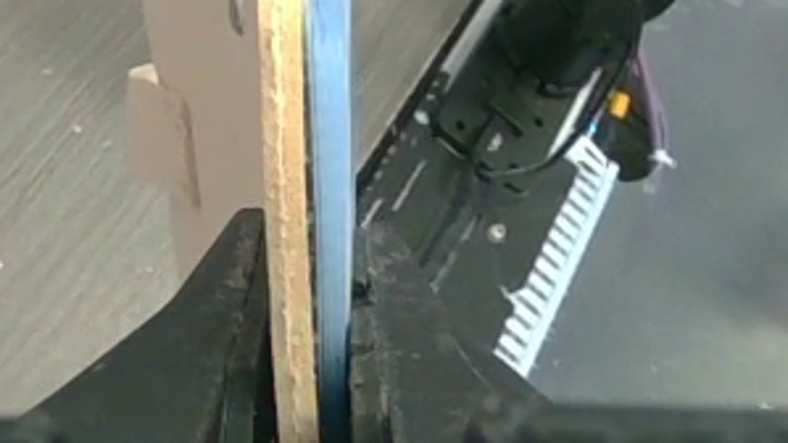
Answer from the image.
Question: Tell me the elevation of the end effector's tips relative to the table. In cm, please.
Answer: 37.4 cm

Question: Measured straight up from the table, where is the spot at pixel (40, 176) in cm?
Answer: 0.0 cm

